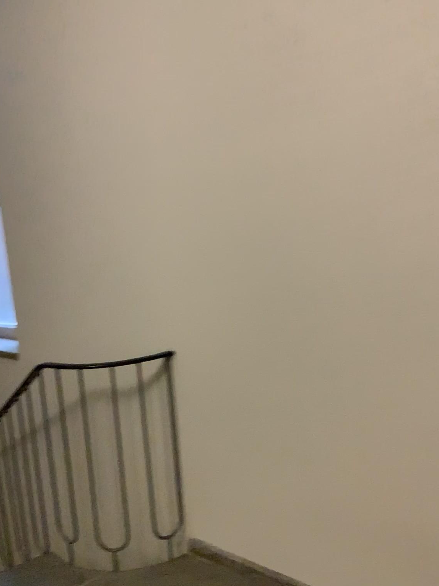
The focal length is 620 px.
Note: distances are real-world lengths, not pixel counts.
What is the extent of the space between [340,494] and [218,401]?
62cm

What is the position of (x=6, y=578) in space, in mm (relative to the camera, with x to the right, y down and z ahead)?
(-909, 1218, 2569)

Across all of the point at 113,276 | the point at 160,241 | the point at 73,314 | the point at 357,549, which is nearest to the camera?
the point at 357,549

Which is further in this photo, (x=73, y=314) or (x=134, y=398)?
(x=73, y=314)

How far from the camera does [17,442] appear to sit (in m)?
3.55

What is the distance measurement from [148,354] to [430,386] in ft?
4.25

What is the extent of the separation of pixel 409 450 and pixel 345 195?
0.84m

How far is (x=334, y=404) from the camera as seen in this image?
214 centimetres

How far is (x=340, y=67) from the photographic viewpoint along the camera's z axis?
195cm

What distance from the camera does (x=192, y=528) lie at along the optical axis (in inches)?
108

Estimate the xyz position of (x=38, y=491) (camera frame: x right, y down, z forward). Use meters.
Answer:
(-1.05, 1.15, 3.52)

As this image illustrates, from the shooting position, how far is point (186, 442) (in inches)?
106

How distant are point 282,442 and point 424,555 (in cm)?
61

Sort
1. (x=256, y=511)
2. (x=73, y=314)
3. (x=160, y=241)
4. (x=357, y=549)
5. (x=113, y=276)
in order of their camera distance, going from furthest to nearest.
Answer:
(x=73, y=314)
(x=113, y=276)
(x=160, y=241)
(x=256, y=511)
(x=357, y=549)

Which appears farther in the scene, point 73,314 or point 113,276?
point 73,314

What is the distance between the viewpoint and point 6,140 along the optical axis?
335cm

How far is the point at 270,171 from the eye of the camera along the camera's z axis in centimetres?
219

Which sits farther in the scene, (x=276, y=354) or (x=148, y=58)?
(x=148, y=58)

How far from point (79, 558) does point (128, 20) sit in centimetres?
280

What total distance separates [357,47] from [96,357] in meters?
1.88

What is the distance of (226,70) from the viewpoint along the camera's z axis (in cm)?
225

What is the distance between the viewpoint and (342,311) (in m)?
2.07

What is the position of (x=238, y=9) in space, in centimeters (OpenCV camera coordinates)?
(7, -99, 218)
